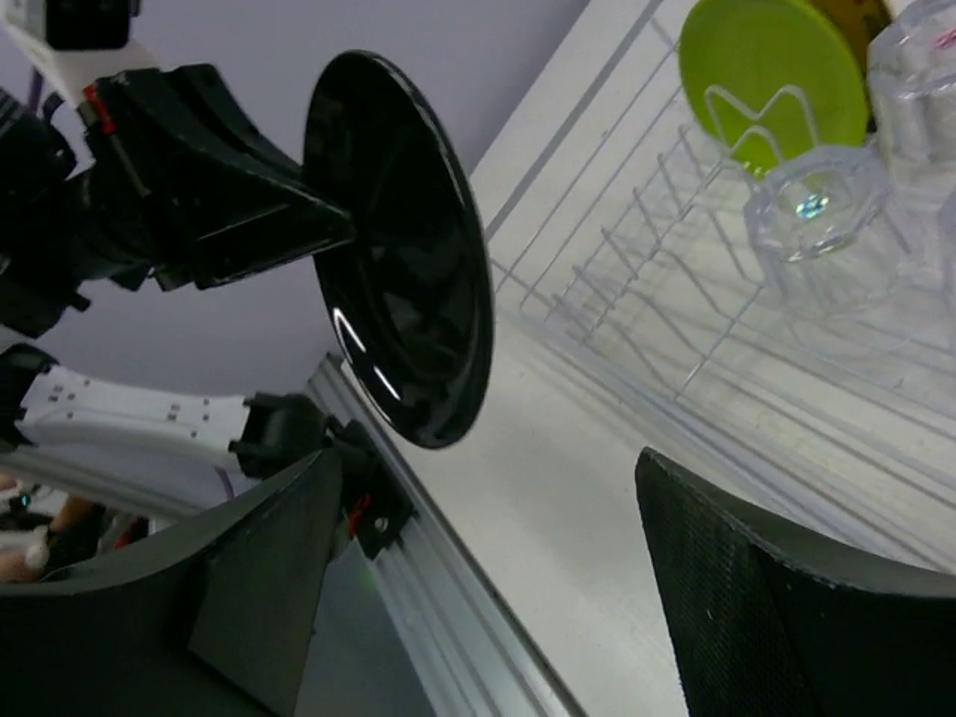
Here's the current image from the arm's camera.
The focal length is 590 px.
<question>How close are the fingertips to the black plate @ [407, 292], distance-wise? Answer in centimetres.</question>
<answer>Distance from the claw tips to the black plate @ [407, 292] is estimated at 11.0 centimetres.</answer>
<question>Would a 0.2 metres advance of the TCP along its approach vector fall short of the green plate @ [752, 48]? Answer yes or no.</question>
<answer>Yes</answer>
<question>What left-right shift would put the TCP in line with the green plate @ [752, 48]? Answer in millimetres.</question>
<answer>The left/right displacement of the green plate @ [752, 48] relative to the tool tip is 170 millimetres to the right.</answer>
